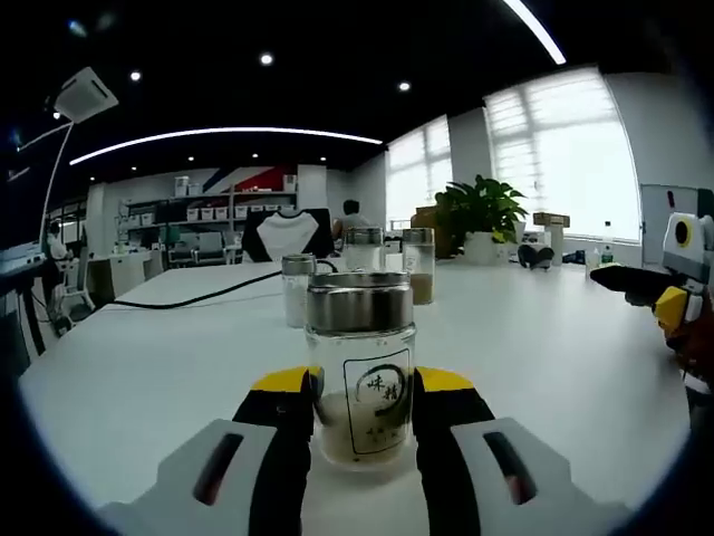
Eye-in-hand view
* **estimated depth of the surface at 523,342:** 211 millimetres.
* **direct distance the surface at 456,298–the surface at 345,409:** 370 millimetres.
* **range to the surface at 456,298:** 405 millimetres.
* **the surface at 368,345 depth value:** 81 millimetres.
